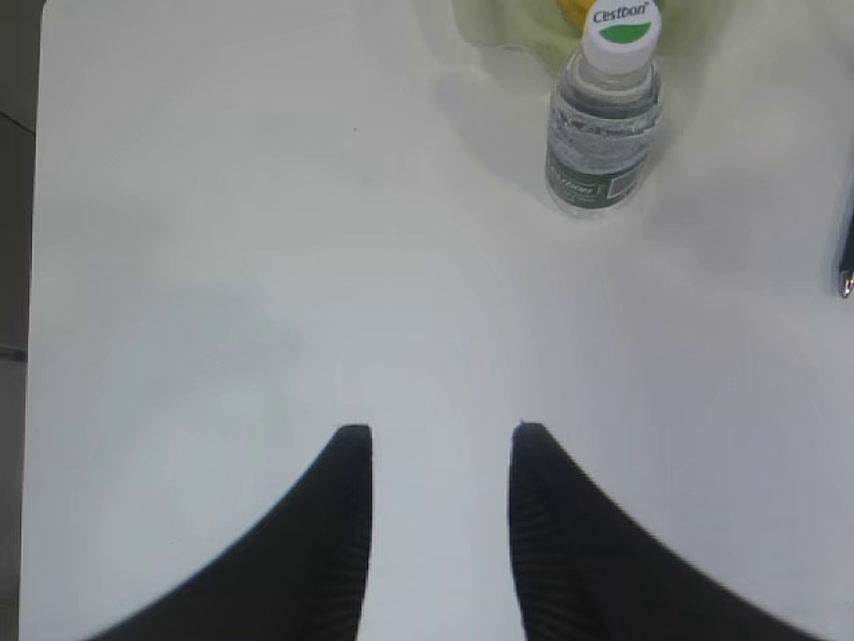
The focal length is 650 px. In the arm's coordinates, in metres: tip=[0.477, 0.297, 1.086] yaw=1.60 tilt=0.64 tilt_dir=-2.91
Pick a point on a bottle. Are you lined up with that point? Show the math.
Bottle: pixel (606, 96)
Spot straight below the gripper: (503, 473)
Gap right in the picture ≈ 0.058 m
Gap up in the picture ≈ 0.173 m
Picture right, in the arm's axes = (cos(yaw), sin(yaw)) = (cos(1.60), sin(1.60)) = (-0.029, 1.000)
Picture up, in the arm's axes = (-sin(yaw), cos(yaw)) = (-1.000, -0.029)
Move = gap right × picture right + gap up × picture up = 0.058 × (-0.029, 1.000) + 0.173 × (-1.000, -0.029) = (-0.175, 0.053) m
Target = tip + move = (0.477, 0.297) + (-0.175, 0.053) = (0.302, 0.350) m
Distance to move = √((-0.175)² + 0.053²) = 0.183 m
Lined up (within 0.02 m)? 0.183 ≥ 0.02, so no
